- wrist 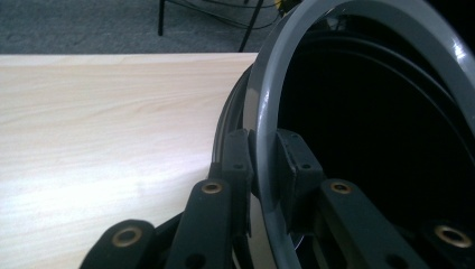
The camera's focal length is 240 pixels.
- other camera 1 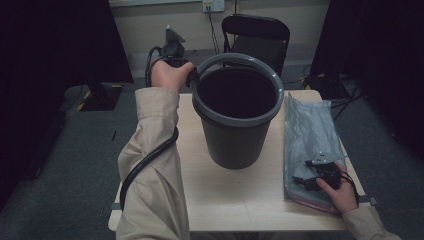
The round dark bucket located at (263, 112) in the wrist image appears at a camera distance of 9.9 cm.
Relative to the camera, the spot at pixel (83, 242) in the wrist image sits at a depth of 32.2 cm.
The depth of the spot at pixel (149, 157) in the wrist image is 38.4 cm.
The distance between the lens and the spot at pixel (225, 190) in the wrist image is 6.9 cm.
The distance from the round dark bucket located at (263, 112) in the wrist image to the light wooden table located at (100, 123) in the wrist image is 35.9 cm.
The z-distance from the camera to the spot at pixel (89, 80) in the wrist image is 39.6 cm.
